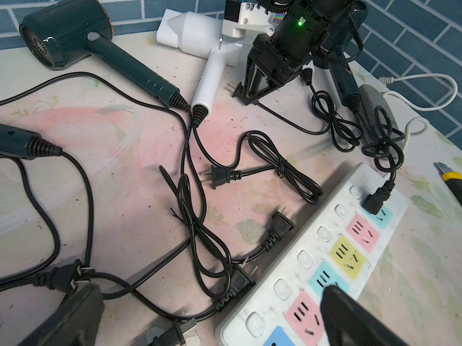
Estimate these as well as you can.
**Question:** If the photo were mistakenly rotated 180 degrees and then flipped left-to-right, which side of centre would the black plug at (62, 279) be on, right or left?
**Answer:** Left.

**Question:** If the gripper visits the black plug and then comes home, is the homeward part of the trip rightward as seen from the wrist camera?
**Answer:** Yes.

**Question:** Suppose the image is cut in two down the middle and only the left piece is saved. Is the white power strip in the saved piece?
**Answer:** No.

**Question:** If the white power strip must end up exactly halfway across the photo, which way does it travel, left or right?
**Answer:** Left.

